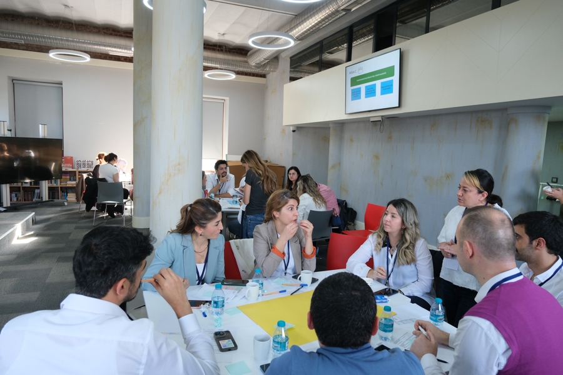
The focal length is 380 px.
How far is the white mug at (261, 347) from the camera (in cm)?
154.8
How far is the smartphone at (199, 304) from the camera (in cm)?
201.9
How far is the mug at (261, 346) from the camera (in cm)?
154.8
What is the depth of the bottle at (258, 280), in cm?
218.9
